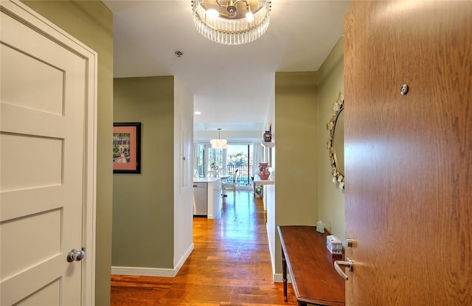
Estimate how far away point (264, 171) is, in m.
3.010
